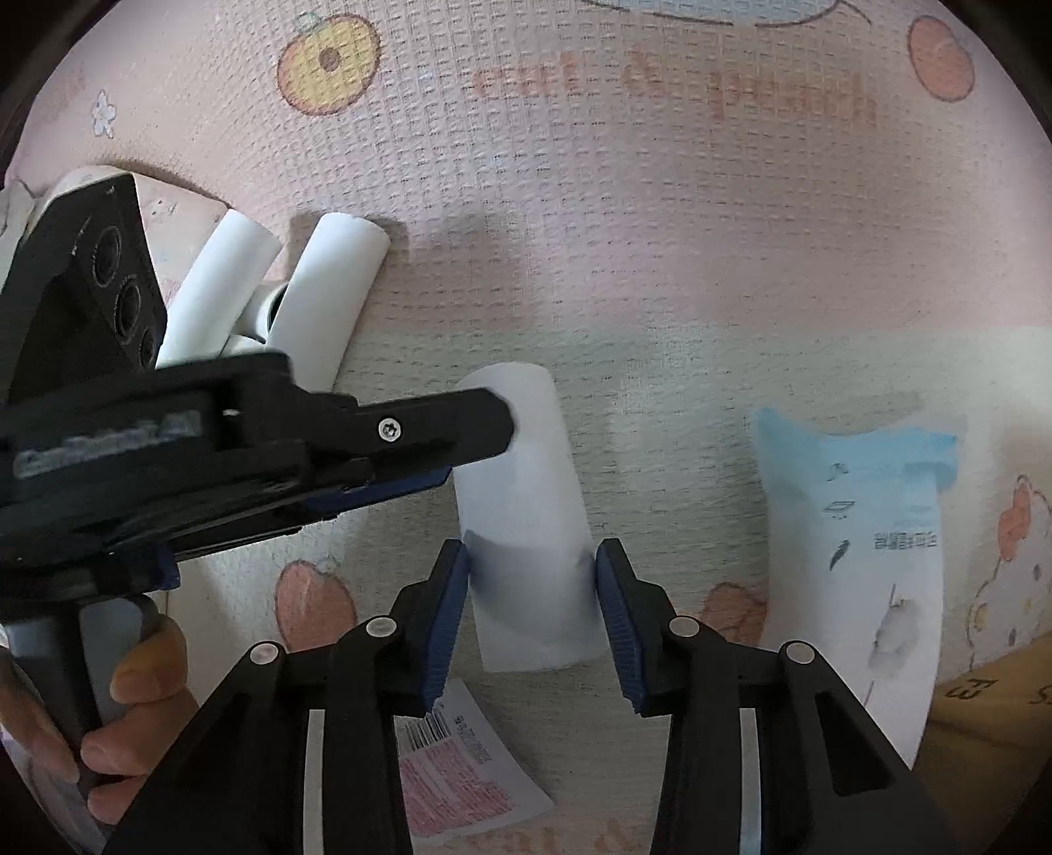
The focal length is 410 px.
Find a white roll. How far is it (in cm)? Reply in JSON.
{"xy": [524, 521], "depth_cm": 11.0}
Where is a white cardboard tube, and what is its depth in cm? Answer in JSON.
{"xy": [231, 265], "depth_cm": 15.0}
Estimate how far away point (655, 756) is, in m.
0.110
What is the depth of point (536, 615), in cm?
9.8
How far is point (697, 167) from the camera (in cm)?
14.7
